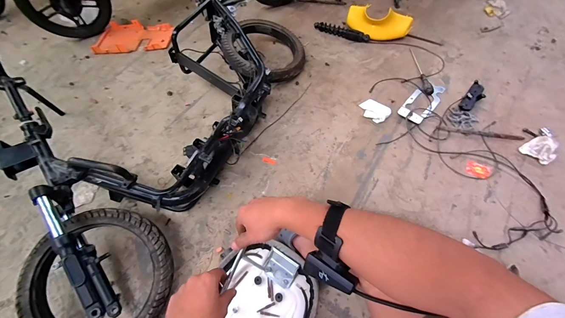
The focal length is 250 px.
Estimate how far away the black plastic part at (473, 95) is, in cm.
96.0
